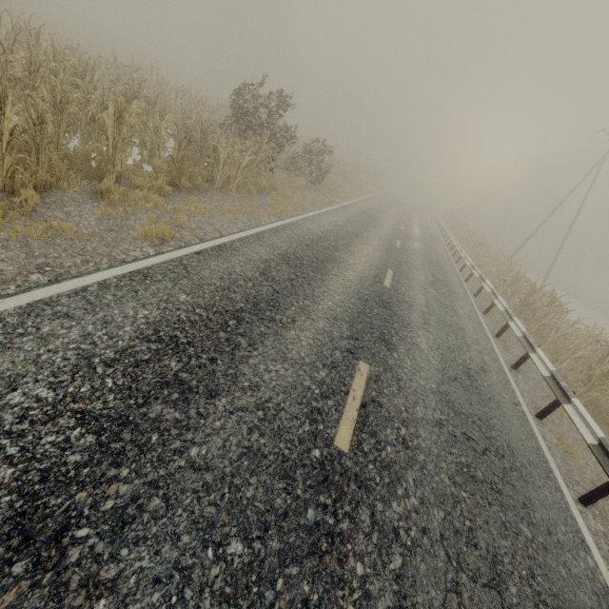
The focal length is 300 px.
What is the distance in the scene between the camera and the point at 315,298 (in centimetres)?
591

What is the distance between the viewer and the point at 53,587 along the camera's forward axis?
5.47 feet

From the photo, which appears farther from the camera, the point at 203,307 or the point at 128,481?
the point at 203,307

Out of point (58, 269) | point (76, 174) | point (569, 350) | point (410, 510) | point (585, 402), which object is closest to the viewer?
point (410, 510)

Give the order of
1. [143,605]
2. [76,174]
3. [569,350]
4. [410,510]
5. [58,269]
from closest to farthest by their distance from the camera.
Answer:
[143,605] < [410,510] < [58,269] < [76,174] < [569,350]

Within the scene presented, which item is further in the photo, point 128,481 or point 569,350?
point 569,350

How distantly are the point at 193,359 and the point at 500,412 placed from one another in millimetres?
5541

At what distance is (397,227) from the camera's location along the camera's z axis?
1828 centimetres

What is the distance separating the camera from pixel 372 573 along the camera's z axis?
2426mm

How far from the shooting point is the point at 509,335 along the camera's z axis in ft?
36.6

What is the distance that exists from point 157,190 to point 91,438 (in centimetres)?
636

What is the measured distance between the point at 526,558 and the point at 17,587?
442 centimetres

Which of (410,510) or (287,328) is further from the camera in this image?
(287,328)

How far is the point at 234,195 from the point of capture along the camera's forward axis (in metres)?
9.81

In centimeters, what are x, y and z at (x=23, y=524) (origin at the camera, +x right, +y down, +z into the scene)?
(-168, 131, 181)

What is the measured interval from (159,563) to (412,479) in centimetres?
259

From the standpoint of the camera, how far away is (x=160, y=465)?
238cm

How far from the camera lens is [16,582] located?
163 cm
